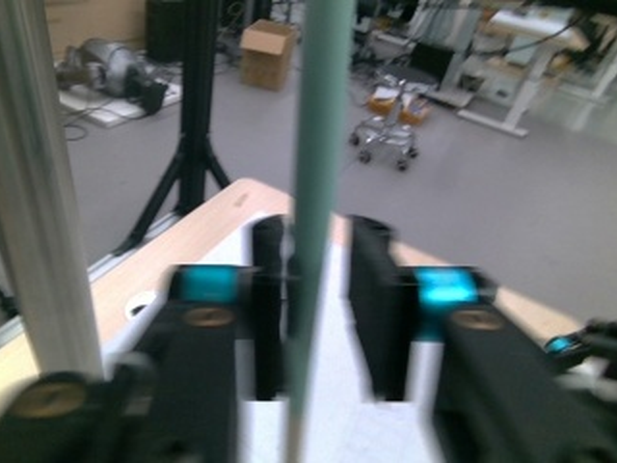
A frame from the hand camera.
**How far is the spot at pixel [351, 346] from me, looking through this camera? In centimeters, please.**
Roughly 49 cm.

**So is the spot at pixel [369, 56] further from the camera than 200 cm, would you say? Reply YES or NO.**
YES

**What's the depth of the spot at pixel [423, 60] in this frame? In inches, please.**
Somewhere near 126 in.

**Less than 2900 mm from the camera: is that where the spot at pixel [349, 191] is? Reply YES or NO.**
YES

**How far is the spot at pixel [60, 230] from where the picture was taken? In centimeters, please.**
10 cm or so.

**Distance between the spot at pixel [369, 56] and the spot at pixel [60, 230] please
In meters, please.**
Roughly 3.90 m.

